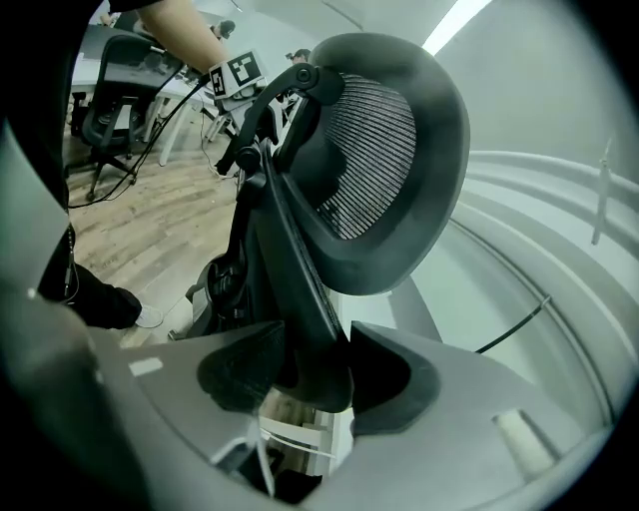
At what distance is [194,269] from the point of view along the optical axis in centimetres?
86.0

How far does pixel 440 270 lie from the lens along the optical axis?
1163 mm

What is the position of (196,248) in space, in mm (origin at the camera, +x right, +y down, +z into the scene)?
(-933, -26, 947)

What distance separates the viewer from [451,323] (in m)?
0.81

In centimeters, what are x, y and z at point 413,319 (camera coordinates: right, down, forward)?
(59.6, 43.8, 82.8)

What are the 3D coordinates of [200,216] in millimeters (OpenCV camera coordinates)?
(-1061, -312, 1109)

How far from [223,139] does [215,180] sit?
140.0 centimetres

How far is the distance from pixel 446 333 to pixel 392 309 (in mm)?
440

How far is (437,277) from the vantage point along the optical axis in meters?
1.15

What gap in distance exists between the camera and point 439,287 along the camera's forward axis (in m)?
1.07

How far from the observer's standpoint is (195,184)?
1.22 m

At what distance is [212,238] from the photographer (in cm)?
110.3

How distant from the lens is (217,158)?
5.510 feet

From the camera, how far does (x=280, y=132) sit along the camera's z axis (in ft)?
0.91

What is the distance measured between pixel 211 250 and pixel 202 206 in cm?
49.6

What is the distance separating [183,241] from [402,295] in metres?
1.68
